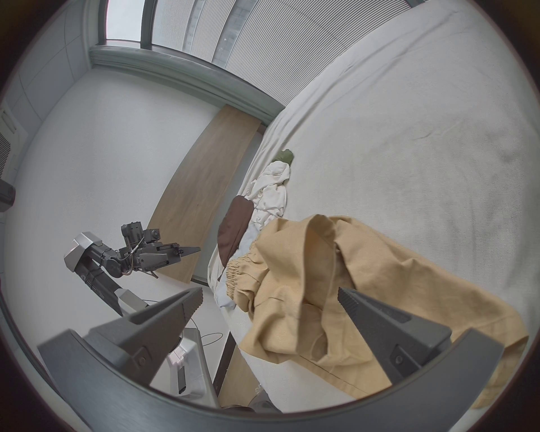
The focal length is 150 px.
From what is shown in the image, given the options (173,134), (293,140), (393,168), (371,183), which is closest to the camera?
(393,168)

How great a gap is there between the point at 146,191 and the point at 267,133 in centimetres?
104.3

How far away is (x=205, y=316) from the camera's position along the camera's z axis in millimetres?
910

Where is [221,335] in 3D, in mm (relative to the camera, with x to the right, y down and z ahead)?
(-386, 956, 936)

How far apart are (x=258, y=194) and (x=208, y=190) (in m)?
0.645

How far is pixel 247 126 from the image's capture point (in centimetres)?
119.2

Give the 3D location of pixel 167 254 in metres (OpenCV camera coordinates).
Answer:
(-0.240, 0.090, 0.294)

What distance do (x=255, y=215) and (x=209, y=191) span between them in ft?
2.130

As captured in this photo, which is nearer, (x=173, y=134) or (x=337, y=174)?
(x=337, y=174)

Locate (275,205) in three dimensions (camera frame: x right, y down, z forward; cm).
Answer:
(1.6, -3.0, 39.4)

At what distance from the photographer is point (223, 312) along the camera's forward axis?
0.455 metres

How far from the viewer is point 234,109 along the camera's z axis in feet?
3.807

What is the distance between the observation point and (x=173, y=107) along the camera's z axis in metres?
0.974

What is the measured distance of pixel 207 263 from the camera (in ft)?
3.052

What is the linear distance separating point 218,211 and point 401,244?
1.026m

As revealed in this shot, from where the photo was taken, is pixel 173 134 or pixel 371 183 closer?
pixel 371 183

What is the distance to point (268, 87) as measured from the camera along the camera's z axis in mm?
1008

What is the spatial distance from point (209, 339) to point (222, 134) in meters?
1.662

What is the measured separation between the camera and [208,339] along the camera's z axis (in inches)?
34.84

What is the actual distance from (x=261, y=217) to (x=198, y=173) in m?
0.783

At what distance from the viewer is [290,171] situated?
0.450m

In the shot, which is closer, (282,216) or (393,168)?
(393,168)

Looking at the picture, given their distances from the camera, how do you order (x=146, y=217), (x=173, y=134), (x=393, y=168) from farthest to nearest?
(x=173, y=134), (x=146, y=217), (x=393, y=168)
